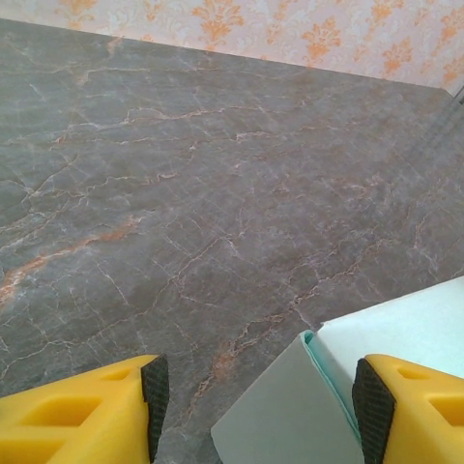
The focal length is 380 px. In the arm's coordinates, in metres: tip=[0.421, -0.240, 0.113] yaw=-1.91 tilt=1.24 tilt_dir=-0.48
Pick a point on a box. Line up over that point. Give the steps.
Box: pixel (436, 330)
Where the gripper would land: below the image
Error right in the image ≈ 0.063 m
Error up in the image ≈ 0.025 m
Image right, in the arm's axes = (cos(yaw), sin(yaw)) = (cos(-1.91), sin(-1.91)) = (-0.333, -0.943)
Image up, in the arm's axes = (-sin(yaw), cos(yaw)) = (0.943, -0.333)
Move = error right * image right + error up * image up = 0.063 * (-0.333, -0.943) + 0.025 * (0.943, -0.333) = (0.003, -0.068) m
Goal = tip + move = (0.421, -0.240) + (0.003, -0.068) = (0.424, -0.308) m
Distance to move = sqrt(0.003^2 + (-0.068)^2) = 0.068 m
Lined up before the move (within 0.02 m)? 0.068 >= 0.02, so no
